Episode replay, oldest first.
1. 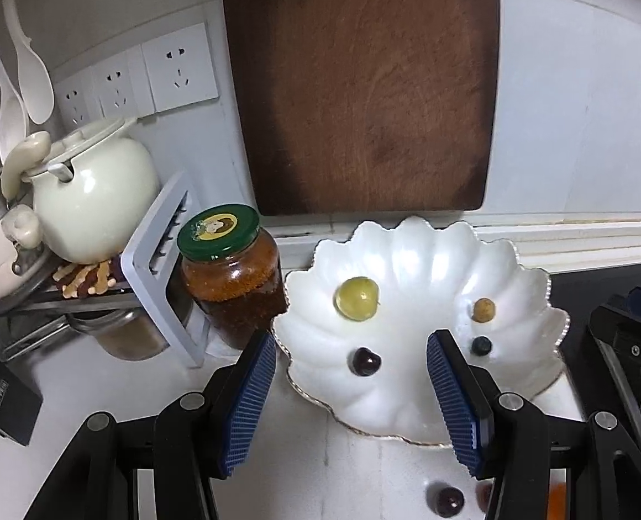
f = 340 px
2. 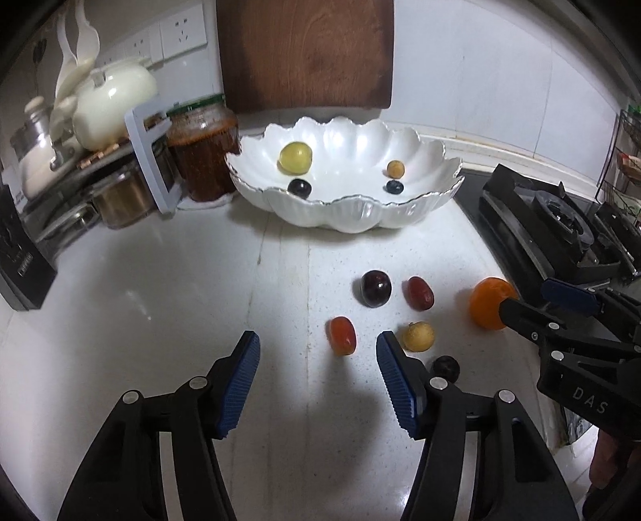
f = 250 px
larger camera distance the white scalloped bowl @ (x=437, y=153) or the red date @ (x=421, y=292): the white scalloped bowl
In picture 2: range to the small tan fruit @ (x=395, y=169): 0.31 meters
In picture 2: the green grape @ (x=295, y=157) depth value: 0.31 meters
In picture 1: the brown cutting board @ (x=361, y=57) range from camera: 0.28 meters
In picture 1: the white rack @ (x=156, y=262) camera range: 0.31 meters
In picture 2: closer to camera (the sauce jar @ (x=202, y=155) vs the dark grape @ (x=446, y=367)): the dark grape
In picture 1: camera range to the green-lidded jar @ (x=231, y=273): 0.30 meters
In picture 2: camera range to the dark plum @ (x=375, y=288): 0.18 meters
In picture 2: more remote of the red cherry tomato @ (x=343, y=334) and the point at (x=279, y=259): the point at (x=279, y=259)
